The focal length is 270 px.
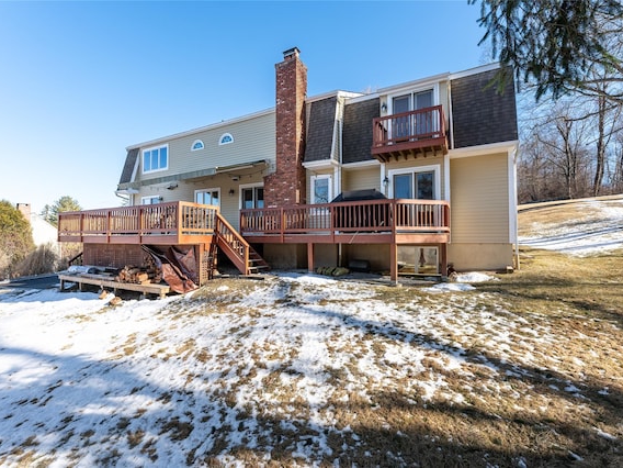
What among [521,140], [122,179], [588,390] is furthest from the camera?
[122,179]

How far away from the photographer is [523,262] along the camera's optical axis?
10.0 meters

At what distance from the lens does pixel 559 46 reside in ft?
16.3

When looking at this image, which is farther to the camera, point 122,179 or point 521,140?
point 122,179

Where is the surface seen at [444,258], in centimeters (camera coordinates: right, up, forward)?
(429, -78, 844)

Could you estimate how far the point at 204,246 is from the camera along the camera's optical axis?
370 inches

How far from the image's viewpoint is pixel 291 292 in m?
7.44

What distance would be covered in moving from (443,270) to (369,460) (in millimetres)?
7231

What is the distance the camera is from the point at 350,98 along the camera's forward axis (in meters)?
12.1

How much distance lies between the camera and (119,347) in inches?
218

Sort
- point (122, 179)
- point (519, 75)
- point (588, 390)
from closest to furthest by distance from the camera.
point (588, 390)
point (519, 75)
point (122, 179)

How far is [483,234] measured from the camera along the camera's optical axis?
9361 mm

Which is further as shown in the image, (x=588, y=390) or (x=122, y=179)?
(x=122, y=179)

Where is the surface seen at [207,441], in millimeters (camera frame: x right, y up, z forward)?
(-1048, -2113, 2851)

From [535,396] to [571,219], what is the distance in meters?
21.9

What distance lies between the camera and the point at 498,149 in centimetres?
897

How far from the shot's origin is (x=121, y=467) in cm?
273

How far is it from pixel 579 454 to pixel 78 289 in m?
15.0

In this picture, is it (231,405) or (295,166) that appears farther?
(295,166)

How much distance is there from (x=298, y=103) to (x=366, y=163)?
4065 mm

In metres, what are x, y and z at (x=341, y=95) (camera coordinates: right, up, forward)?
(1.37, 6.09, 11.80)

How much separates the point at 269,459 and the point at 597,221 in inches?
911

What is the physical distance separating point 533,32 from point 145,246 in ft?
40.0
